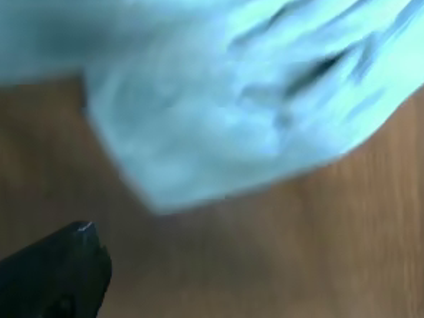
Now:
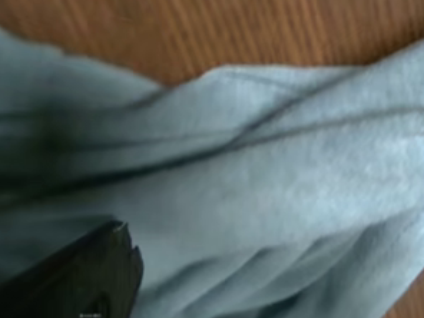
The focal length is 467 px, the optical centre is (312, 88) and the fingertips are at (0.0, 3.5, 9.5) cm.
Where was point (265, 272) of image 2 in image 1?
[318, 15]
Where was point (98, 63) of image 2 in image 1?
out of view
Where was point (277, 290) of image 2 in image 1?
[326, 42]
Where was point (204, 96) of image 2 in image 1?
out of view
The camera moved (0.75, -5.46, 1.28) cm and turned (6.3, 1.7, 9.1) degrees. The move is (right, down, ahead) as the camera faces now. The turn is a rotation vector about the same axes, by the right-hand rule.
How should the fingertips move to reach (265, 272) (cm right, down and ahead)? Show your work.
Match in image 1: (318, 15)
Lens distortion: small
Corrected for the turn = (318, 15) rotated by (-6.3, -1.7, -9.1) degrees = (297, 68)
Shift in y = 68 - 272 = -204 px
Pixels from centre = 68 - 88 = -20 px
Depth = (focal length × move down - pixels from centre × move ahead) / shift = (467 × (-5.46) - (-20) × 1.28) / (-204) = (-2549.82 - (-25.6)) / (-204) = -2524.22 / (-204) = 12.4 cm
Right of the camera = (x - centre x) × depth / focal length = (265 - 312) × 12.4 / 467 = -1.2 cm
Down from the camera = (y - centre y) × depth / focal length = (272 - 88) × 12.4 / 467 = 4.9 cm
From the fingertips = (right, down, depth) - fingertips = (-1.2, 4.9, 12.4) - (0.0, 3.5, 9.5) = (-1.2, 1.4, 2.9) cm
Between the fingers? no
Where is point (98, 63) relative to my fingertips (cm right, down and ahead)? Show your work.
Match in image 1: out of view, so can't triangulate
Depth by eye ≈ 11.0 cm
Right of the camera = (x - centre x) × depth / focal length = (98 - 312) × 11.0 / 467 = -5.0 cm
Down from the camera = (y - centre y) × depth / focal length = (63 - 88) × 11.0 / 467 = -0.6 cm
From the fingertips = (right, down, depth) - fingertips = (-5.0, -0.6, 11.0) - (0.0, 3.5, 9.5) = (-5.0, -4.1, 1.5) cm
Between the fingers? no
